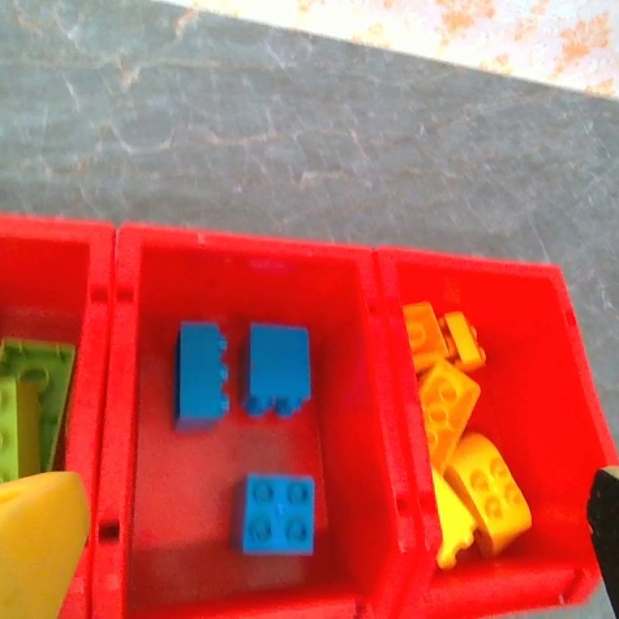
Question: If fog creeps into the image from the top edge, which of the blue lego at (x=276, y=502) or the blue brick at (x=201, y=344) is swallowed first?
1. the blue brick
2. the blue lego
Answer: 1. the blue brick

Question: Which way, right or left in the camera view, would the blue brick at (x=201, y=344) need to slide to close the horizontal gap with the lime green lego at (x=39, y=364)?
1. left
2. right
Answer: 1. left

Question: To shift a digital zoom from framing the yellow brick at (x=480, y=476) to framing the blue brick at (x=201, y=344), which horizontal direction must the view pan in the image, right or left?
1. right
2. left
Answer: 2. left

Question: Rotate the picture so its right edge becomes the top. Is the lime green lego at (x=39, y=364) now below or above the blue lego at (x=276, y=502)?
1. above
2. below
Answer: 2. below

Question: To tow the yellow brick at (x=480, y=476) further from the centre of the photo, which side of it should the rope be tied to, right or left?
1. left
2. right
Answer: 2. right

